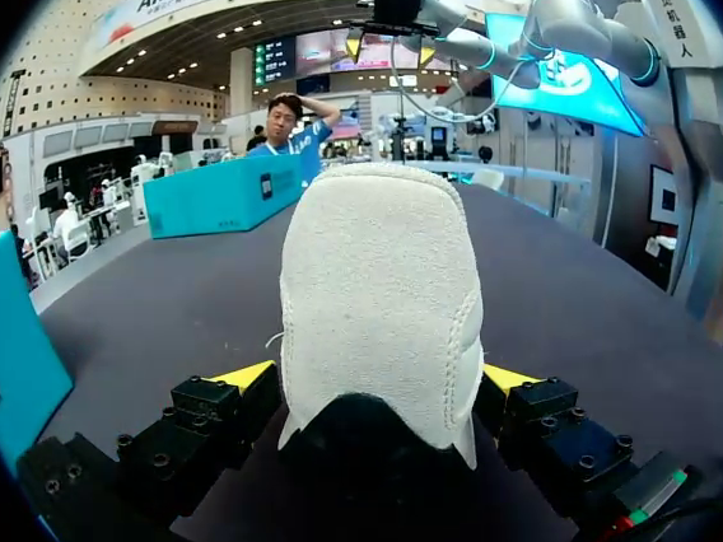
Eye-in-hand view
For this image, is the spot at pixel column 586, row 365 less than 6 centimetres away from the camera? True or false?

false

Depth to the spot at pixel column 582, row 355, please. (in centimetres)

14.2

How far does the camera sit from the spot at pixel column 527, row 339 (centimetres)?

17.1

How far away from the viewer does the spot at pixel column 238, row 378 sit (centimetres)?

8.2

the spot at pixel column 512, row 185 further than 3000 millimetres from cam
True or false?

true

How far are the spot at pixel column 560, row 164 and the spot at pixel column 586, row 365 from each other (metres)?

3.970

